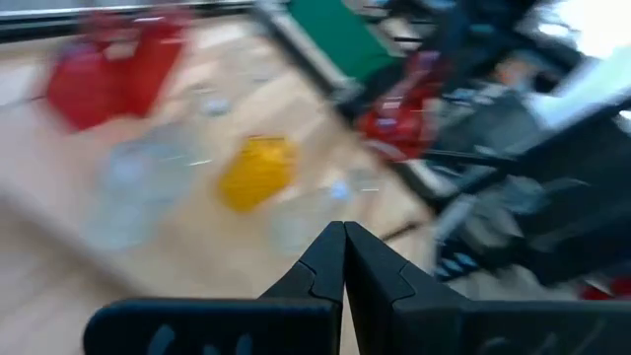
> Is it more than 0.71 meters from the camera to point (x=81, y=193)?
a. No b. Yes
a
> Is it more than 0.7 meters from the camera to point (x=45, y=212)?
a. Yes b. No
b
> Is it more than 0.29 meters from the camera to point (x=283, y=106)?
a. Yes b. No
a
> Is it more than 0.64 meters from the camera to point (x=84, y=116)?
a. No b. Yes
a
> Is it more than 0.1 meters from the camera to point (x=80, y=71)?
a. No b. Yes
b
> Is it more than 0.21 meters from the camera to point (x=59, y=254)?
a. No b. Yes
b
